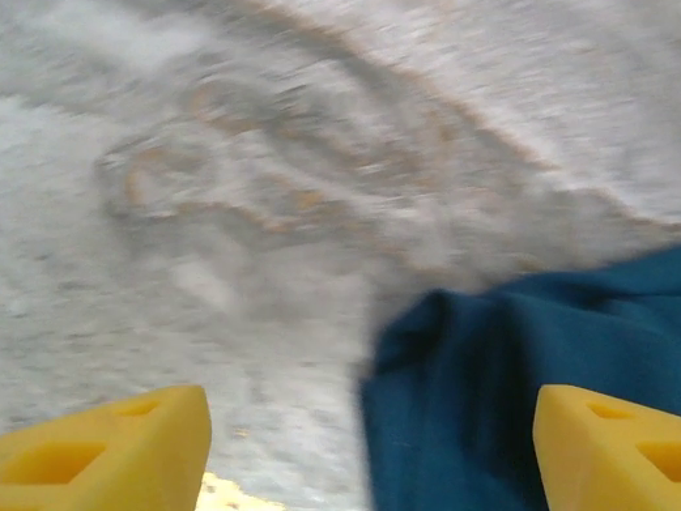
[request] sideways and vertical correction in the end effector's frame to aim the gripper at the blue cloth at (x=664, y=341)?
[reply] 8.7 cm to the right; 2.5 cm down.
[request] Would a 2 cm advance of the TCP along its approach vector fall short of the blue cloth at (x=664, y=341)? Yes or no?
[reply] Yes.
